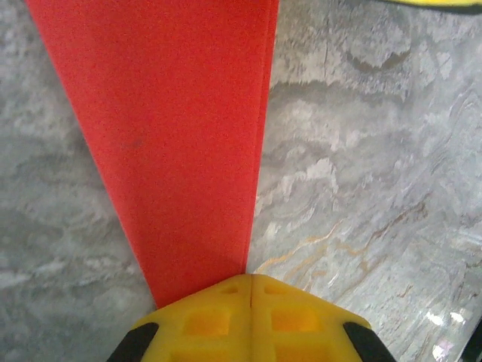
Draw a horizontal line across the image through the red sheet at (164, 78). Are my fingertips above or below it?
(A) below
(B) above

A

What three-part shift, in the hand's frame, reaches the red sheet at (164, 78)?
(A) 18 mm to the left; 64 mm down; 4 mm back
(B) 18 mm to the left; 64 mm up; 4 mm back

B

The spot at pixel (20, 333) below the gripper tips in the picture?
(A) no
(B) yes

B

